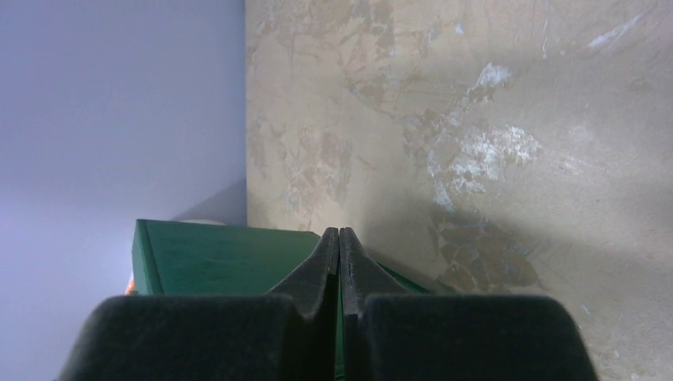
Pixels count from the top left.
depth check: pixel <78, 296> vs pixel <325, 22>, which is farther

pixel <78, 296>

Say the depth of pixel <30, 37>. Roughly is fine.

0.55 metres

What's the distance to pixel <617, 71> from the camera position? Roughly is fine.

0.18 metres

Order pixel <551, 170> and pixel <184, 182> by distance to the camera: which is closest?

pixel <551, 170>

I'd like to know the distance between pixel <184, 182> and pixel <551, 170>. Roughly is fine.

0.70 metres

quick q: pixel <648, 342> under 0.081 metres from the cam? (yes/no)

no

